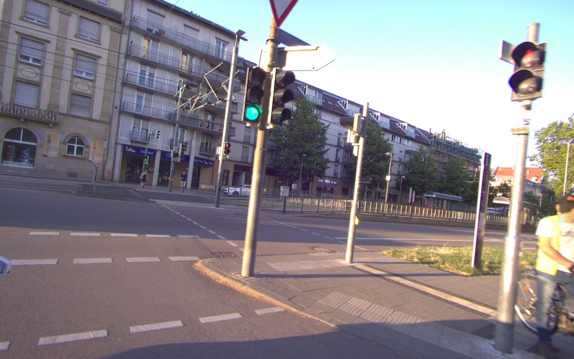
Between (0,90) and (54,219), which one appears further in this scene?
(0,90)

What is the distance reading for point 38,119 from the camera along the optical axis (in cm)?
2622

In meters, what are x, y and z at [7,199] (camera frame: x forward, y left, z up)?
(9.43, 8.97, -0.37)

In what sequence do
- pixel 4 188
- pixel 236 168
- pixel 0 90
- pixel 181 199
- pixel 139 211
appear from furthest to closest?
pixel 236 168, pixel 0 90, pixel 181 199, pixel 4 188, pixel 139 211

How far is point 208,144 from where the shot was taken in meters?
37.6

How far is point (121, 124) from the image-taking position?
30.3 m

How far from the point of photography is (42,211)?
8.08 metres

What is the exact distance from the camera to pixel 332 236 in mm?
10755

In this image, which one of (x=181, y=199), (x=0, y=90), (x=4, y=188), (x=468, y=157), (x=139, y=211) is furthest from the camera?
(x=468, y=157)

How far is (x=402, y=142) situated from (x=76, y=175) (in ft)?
191

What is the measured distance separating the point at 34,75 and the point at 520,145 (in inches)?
1383

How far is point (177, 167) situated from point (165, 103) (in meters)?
8.11

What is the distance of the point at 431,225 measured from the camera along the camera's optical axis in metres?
23.9

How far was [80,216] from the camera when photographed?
8241 mm

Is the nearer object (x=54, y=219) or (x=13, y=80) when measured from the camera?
(x=54, y=219)

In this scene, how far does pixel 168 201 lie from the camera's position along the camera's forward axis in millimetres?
15643

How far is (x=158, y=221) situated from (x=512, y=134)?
29.4ft

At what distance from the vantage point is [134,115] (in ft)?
99.6

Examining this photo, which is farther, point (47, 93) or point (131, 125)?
point (131, 125)

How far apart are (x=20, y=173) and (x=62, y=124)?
5309mm

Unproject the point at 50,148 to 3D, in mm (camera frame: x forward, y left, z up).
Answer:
(26990, 21737, 3439)

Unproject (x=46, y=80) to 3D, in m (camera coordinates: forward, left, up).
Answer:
(26.61, 21.80, 9.25)

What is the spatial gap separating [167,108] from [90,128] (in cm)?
769
